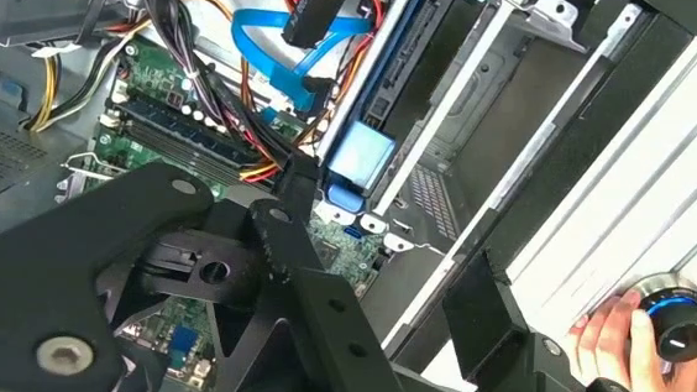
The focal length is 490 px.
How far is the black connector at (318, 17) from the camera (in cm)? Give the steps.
Physical size ≈ 1.4 cm
Edges: (297, 6), (331, 24)
Size in the image = √((331 - 297)² + (24 - 6)²) = 38 px
Distance from the camera = focal length × physical size / size in the image = 490 × 1.4 / 38 = 18.1 cm
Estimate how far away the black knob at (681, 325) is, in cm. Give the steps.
Physical size ≈ 7.5 cm
Edges: (662, 274), (694, 359)
Size in the image = √((694 - 662)² + (359 - 274)²) = 91 px
Distance from the camera = focal length × physical size / size in the image = 490 × 7.5 / 91 = 40.4 cm
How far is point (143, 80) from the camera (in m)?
0.35
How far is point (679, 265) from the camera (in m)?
0.43
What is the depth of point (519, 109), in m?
0.29
